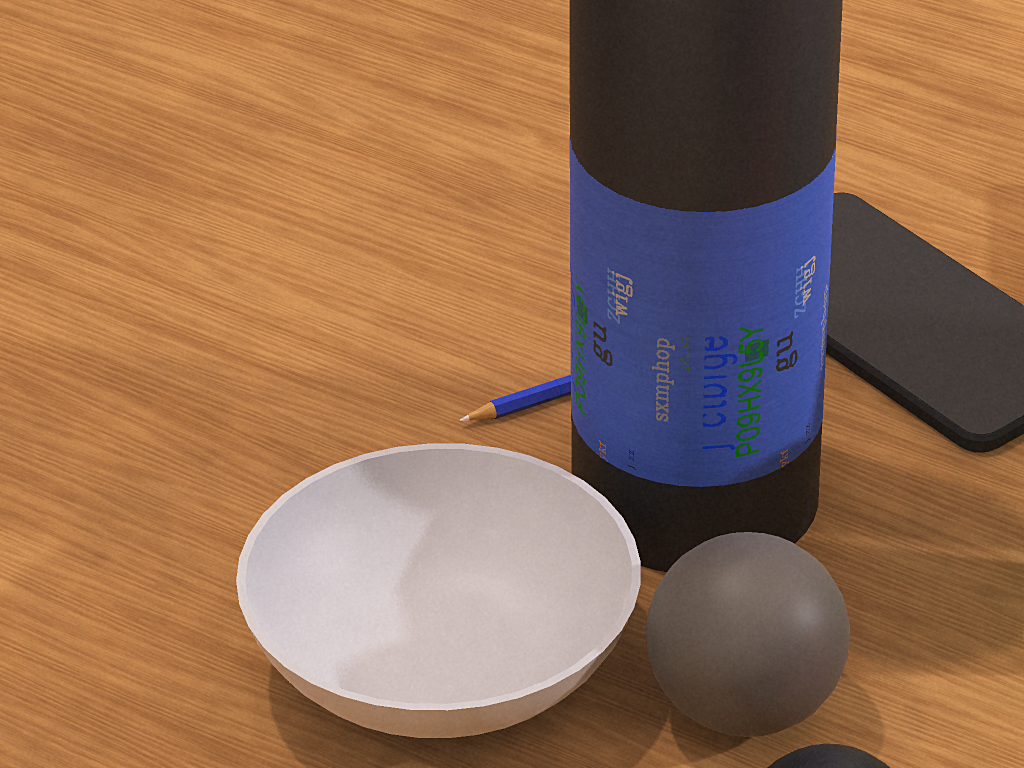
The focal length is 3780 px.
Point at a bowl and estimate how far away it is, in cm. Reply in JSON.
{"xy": [439, 587], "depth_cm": 130.0}
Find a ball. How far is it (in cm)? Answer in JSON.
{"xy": [747, 634], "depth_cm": 120.3}
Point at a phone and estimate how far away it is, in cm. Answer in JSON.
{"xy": [924, 329], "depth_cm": 140.4}
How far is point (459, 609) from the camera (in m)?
1.292
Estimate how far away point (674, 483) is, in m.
1.286
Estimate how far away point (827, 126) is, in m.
1.223
